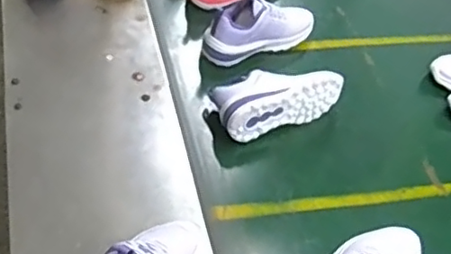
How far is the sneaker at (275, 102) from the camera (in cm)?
98.0
